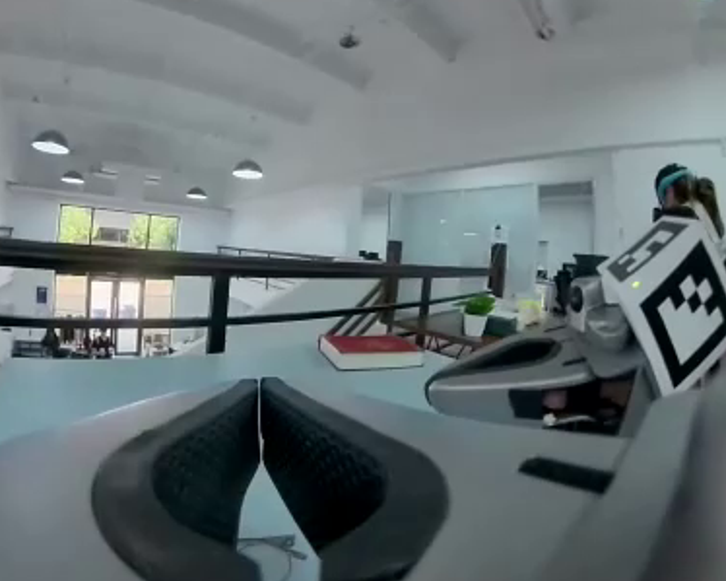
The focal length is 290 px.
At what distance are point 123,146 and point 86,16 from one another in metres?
3.025

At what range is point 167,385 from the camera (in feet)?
1.686

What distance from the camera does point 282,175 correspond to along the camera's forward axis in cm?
560.3

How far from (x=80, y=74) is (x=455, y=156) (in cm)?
567.2

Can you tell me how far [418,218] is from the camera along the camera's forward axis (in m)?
5.939

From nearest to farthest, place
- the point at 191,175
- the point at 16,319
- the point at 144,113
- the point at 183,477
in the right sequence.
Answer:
the point at 183,477 → the point at 16,319 → the point at 144,113 → the point at 191,175

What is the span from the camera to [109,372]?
18.73 inches

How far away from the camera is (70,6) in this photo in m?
1.203

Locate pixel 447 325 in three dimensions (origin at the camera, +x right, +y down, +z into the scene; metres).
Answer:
(0.465, 0.194, 1.694)

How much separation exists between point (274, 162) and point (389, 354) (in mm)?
5901

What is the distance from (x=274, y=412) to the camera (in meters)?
0.098

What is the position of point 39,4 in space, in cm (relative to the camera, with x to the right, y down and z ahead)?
(-329.3, -321.0, 91.3)

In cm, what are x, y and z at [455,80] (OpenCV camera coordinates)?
(147.5, -279.2, 360.4)

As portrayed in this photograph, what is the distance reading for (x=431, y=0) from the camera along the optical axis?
246.3 cm

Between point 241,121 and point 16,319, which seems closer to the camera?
point 16,319

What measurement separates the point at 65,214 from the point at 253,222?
13.171ft

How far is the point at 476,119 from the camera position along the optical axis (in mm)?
3633

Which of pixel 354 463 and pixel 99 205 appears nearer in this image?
pixel 354 463

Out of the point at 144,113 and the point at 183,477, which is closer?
the point at 183,477

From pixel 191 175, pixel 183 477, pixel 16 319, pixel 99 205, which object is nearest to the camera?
pixel 183 477

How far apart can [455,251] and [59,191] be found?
7.920 m

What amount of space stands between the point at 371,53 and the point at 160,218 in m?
4.939

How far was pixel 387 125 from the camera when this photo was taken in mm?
4376
